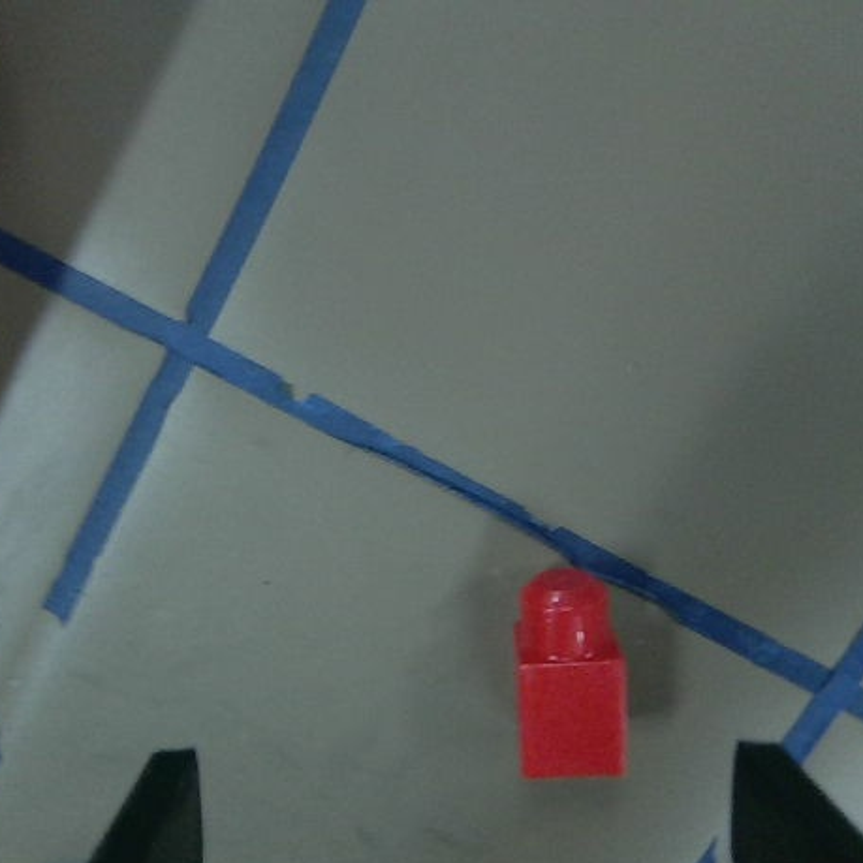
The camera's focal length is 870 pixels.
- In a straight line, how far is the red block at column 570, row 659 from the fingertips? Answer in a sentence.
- From the end effector fingertips to the red block at column 570, row 659 it is 10.0 cm.
